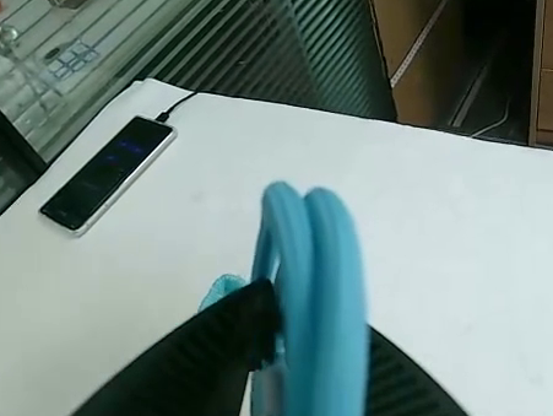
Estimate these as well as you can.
If I'm looking through this camera, how far away is the spot at pixel (495, 400)?

Approx. 38.0 cm

If I'm looking through this camera, how far away is the spot at pixel (443, 314)?

Approx. 43.2 cm

If I'm looking through this camera, how far away is the spot at pixel (415, 318)?

Approx. 43.8 cm

If I'm looking through this camera, how far away is the spot at pixel (267, 87)?

Approx. 98.0 cm

If I'm looking through this camera, how far away is the spot at pixel (153, 304)?

Approx. 52.2 cm

